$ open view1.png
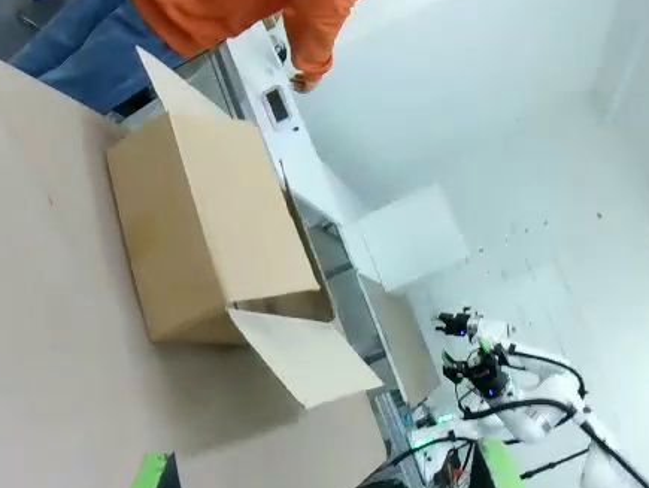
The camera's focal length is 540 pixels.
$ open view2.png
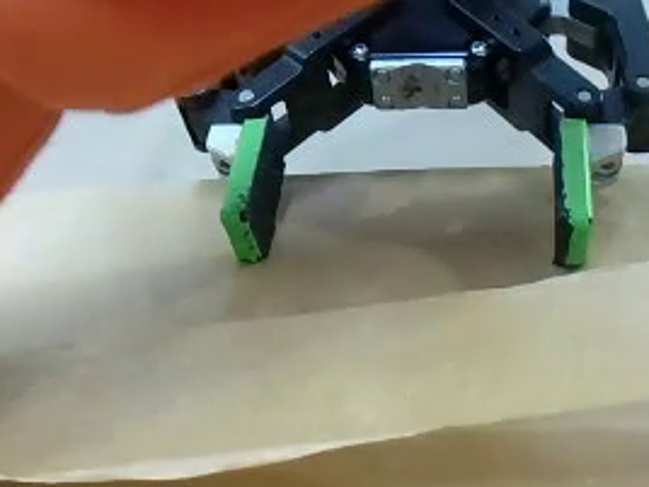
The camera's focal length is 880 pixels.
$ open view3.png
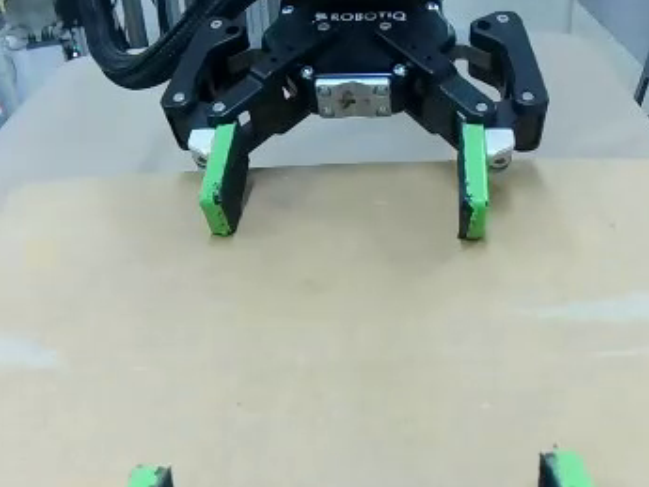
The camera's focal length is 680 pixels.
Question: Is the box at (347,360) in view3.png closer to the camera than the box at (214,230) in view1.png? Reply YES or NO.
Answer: YES.

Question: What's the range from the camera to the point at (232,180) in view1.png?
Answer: 0.61 m.

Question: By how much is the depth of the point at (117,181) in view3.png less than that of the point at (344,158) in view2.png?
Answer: 0.22 m.

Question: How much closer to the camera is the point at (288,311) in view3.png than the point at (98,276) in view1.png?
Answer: 0.29 m.

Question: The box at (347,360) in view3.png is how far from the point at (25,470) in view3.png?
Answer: 0.09 m.

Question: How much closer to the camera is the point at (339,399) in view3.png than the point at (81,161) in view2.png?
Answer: 0.38 m.

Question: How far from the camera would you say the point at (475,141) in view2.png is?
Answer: 0.51 m.

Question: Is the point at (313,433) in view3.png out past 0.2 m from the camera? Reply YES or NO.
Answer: NO.

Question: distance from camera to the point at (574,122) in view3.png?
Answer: 0.53 m.

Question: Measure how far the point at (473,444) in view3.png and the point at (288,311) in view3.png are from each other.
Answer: 0.08 m.

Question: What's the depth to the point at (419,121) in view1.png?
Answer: 2.82 m.

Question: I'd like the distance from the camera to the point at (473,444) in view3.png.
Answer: 0.15 m.

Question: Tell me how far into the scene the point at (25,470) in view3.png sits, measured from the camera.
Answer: 0.15 m.

